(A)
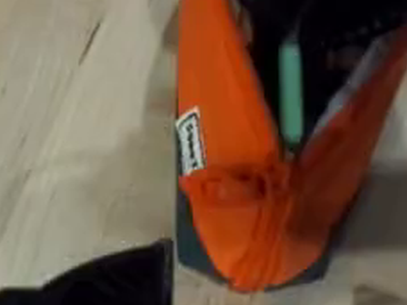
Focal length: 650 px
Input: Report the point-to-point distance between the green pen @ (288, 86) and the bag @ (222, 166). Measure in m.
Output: 0.044
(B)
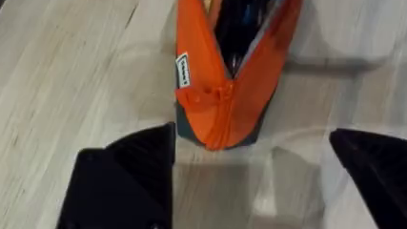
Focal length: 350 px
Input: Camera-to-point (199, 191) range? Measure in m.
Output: 0.330
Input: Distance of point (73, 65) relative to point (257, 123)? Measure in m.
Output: 0.195
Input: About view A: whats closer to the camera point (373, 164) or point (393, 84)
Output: point (393, 84)
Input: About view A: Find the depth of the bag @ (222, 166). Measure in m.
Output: 0.281
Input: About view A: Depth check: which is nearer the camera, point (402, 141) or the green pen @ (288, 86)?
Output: green pen @ (288, 86)
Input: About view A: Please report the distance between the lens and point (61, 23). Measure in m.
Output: 0.385
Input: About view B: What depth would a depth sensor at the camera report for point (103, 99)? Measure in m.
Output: 0.345
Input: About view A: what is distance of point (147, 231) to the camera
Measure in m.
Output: 0.343
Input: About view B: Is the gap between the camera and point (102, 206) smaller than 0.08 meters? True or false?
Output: False.
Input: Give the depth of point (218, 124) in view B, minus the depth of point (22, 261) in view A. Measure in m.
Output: -0.051
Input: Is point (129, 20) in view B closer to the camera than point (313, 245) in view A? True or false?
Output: False.
